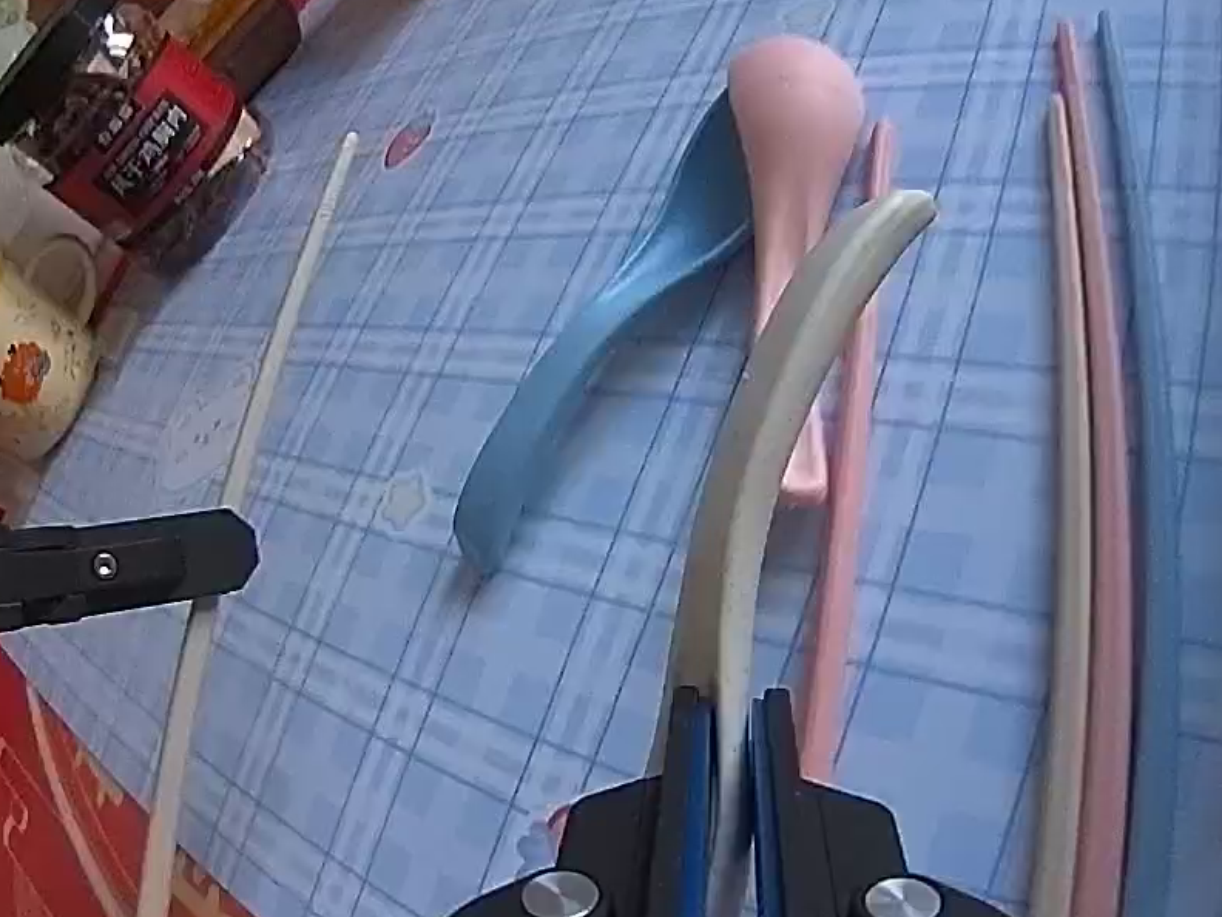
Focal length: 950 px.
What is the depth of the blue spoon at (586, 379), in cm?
23.7
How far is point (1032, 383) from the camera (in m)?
0.18
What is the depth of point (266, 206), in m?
0.40
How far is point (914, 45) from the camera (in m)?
0.25
